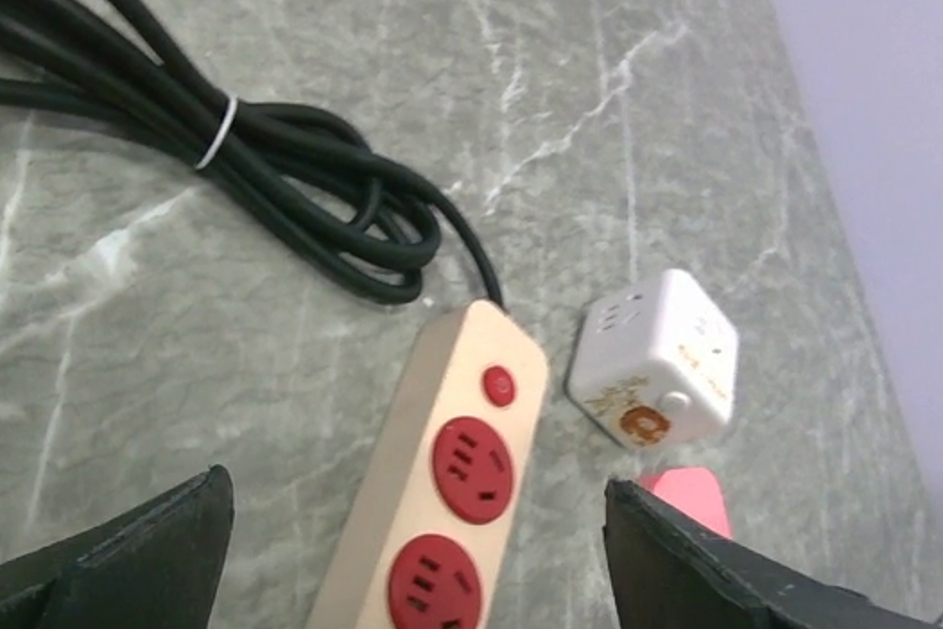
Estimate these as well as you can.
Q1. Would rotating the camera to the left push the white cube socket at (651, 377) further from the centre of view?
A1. Yes

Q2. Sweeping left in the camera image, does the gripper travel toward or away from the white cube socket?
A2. Away from

